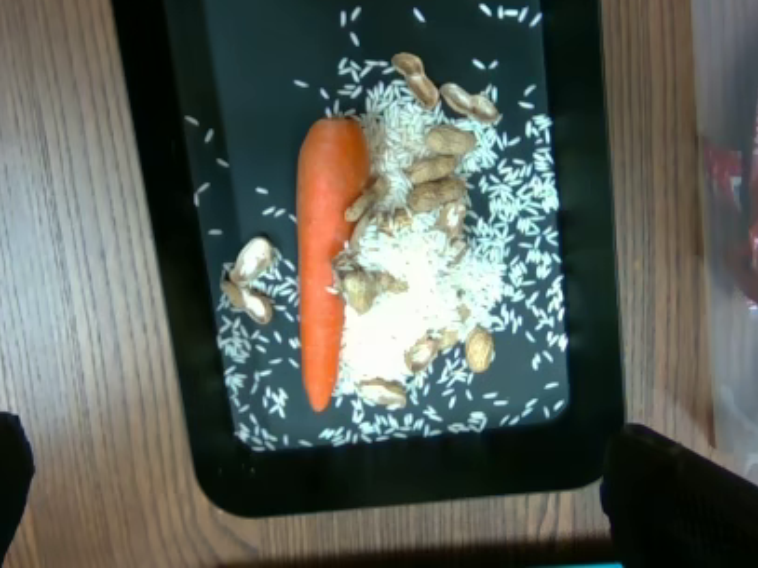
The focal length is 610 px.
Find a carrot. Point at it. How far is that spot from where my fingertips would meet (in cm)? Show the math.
Where the fingertips would meet: at (313, 449), depth ~ 9.5 cm
Carrot: at (336, 157), depth ~ 25.5 cm
Forward = object depth - fingertip depth = 25.5 - 9.5 = 16.0 cm
Right of the fingertips ~ 0.8 cm
Down from the fingertips ~ -6.7 cm
Total distance = sqrt(forward**2 + right**2 + down**2) = sqrt(16.0**2 + 0.8**2 + (-6.7)**2) = 17.4 cm
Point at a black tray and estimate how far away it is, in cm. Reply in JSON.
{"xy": [542, 457], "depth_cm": 29.5}
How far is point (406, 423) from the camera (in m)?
0.299
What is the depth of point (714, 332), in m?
0.286
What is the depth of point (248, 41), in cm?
27.4
